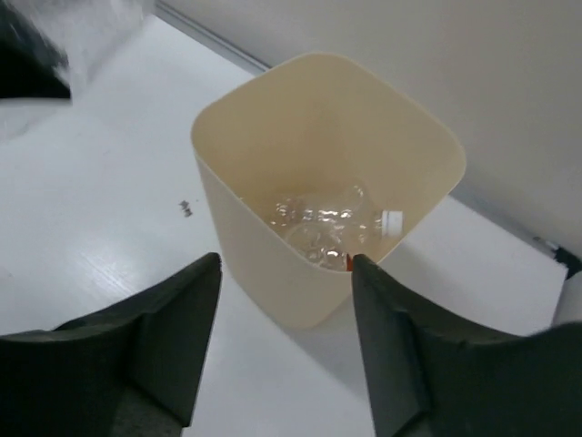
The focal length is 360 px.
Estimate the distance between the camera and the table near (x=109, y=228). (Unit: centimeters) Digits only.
52.4
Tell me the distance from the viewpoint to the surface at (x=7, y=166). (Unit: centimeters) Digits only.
55.2
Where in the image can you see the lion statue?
Can't see any lion statue.
